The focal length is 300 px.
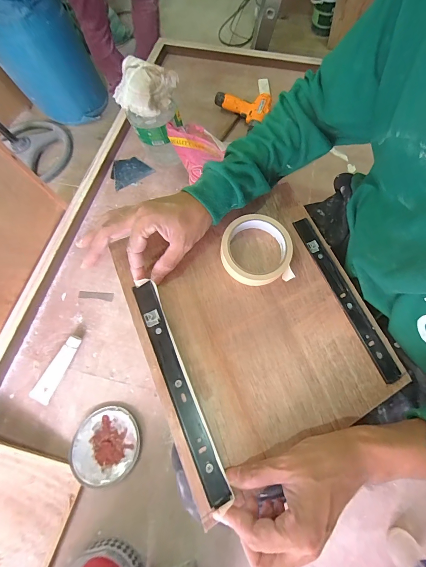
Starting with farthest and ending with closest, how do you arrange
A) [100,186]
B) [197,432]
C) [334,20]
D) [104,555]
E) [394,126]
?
1. [334,20]
2. [100,186]
3. [104,555]
4. [197,432]
5. [394,126]

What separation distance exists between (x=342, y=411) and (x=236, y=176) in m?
0.307

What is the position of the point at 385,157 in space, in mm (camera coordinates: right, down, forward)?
(220, -161, 325)

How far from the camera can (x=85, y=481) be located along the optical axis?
0.760 metres

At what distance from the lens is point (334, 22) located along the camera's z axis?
124.1 cm

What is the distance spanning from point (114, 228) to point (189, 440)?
0.797 ft

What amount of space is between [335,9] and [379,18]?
155.9cm

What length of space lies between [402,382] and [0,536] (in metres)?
0.824

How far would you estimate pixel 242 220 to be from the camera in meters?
0.390

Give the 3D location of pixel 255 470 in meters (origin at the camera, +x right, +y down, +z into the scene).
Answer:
(0.046, 0.176, 0.322)

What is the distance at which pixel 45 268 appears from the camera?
0.867 m

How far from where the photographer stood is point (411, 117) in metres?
0.246

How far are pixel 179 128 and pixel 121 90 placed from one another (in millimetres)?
164

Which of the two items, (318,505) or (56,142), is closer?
(318,505)

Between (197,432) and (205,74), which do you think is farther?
(205,74)

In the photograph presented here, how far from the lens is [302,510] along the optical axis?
0.289 metres

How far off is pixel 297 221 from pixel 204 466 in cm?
31.2

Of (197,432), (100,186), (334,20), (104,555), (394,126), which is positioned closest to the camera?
(394,126)

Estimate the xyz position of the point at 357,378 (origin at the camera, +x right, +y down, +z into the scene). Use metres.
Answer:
(0.179, 0.112, 0.364)

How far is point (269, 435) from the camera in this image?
1.147 feet

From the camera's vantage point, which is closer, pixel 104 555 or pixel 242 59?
pixel 104 555

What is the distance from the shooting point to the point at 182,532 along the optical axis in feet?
2.417

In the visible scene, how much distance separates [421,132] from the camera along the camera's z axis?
9.53 inches
